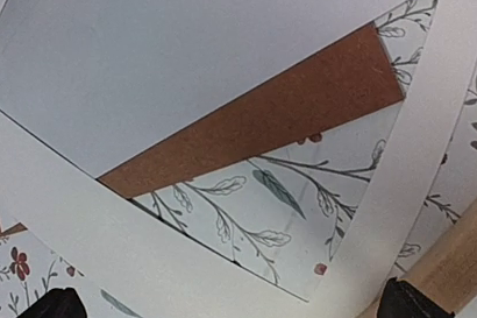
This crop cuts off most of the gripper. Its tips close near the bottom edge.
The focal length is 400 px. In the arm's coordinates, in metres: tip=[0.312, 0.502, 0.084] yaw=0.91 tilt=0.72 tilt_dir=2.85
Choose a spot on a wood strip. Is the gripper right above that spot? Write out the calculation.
Wood strip: pixel (451, 273)
Where the gripper would land: (279, 265)
Gap right in the picture ≈ 0.067 m
Gap up in the picture ≈ -0.002 m
Picture right, in the arm's axes = (cos(yaw), sin(yaw)) = (cos(0.91), sin(0.91)) = (0.614, 0.790)
Picture up, in the arm's axes = (-sin(yaw), cos(yaw)) = (-0.790, 0.614)
Move = gap right × picture right + gap up × picture up = 0.067 × (0.614, 0.790) + (-0.002) × (-0.790, 0.614) = (0.043, 0.052) m
Goal = tip + move = (0.312, 0.502) + (0.043, 0.052) = (0.355, 0.554) m
Distance to move = √(0.043² + 0.052²) = 0.067 m
Lined up (within 0.02 m)? 0.067 ≥ 0.02, so no
